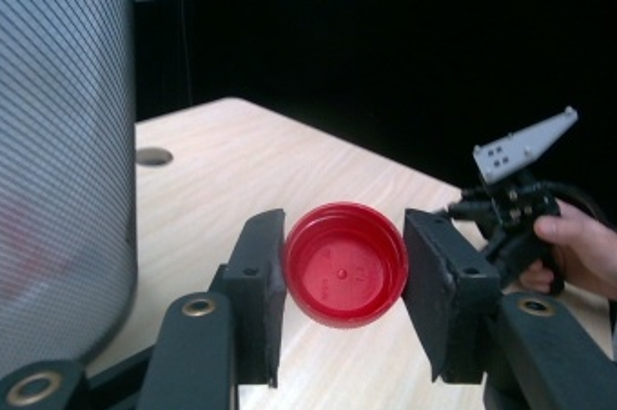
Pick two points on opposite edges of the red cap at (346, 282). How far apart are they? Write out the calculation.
Physical span ≈ 3.0 cm
Opposite edges: (346, 202), (346, 327)
Span in the image = 327 - 202 = 125 px
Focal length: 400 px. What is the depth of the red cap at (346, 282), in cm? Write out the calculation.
Distance = focal length · physical span / span in the image = 400 · 3.0 / 125 = 9.6 cm
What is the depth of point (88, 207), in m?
0.201
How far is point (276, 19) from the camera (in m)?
1.260
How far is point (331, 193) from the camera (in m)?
0.482
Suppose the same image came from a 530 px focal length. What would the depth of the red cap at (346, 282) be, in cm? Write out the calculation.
Distance = focal length · physical span / span in the image = 530 · 3.0 / 125 = 12.7 cm
